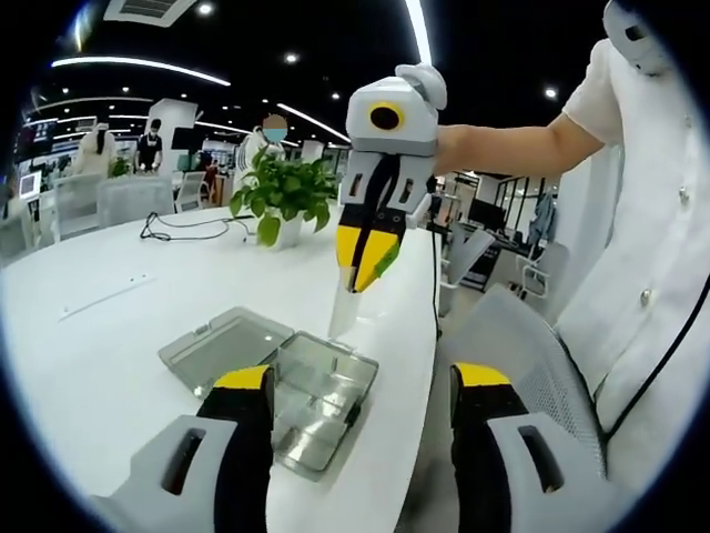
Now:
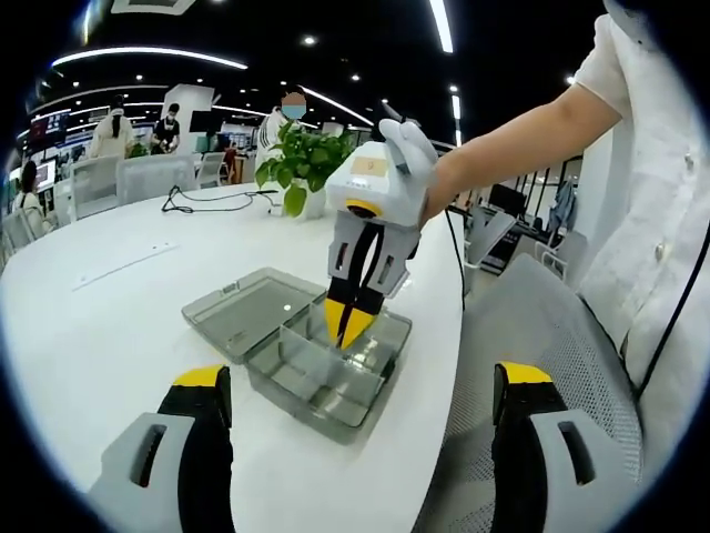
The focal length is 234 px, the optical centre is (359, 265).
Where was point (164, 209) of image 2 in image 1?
[142, 236]
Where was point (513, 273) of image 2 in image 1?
[488, 306]
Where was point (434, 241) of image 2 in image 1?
[411, 263]
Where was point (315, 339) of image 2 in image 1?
[284, 381]
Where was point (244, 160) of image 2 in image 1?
[225, 179]
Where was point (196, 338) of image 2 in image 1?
[172, 381]
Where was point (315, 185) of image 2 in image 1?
[289, 214]
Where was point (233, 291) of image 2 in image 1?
[206, 332]
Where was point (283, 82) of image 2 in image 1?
[265, 100]
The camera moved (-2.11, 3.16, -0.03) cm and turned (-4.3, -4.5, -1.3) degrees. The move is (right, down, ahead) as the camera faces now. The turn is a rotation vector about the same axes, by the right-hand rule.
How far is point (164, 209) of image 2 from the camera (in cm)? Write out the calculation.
In image 1: (142, 236)
Lens distortion: too large to triangulate
Depth by eye ≈ 56.3 cm
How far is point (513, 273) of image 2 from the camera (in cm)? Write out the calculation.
In image 1: (488, 306)
Lens distortion: too large to triangulate
Depth by eye ≈ 33.1 cm
